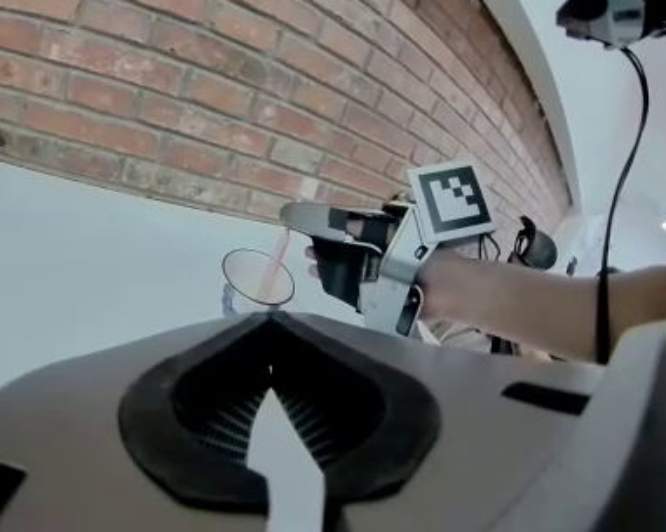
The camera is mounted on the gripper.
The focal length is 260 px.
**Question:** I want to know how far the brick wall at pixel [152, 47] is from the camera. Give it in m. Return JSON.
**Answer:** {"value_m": 0.227}

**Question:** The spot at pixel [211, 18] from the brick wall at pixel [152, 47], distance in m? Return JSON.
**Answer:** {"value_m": 0.101}

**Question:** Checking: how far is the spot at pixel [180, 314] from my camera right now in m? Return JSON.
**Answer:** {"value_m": 0.277}

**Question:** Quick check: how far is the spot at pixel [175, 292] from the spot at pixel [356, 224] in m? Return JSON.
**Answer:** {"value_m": 0.234}

